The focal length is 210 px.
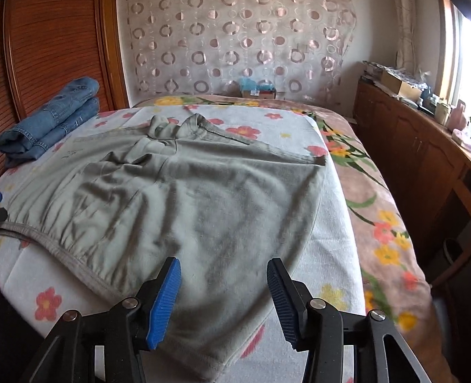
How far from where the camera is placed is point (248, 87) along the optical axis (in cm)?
199.7

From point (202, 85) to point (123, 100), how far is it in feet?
3.337

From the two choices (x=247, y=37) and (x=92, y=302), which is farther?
(x=247, y=37)

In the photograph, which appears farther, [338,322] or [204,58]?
[204,58]

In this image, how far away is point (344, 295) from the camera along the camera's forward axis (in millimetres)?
179

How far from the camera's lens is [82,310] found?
0.497ft

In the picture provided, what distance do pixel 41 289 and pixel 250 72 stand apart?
2.355 meters

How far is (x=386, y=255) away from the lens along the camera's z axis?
0.420 meters

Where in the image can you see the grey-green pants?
(171, 194)

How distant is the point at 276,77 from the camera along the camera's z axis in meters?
2.046

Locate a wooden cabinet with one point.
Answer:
(422, 152)

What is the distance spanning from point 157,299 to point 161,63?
8.400ft

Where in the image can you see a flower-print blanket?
(336,249)

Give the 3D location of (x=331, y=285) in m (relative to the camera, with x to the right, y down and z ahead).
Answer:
(0.098, 0.091, 0.189)

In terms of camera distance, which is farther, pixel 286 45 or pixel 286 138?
pixel 286 45

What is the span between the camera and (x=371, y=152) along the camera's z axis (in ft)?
5.395

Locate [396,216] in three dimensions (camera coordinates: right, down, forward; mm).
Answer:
(484, 61, 524)

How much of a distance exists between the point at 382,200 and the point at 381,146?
1.240 m

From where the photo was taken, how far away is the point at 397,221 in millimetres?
508

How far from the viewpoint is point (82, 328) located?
54 mm
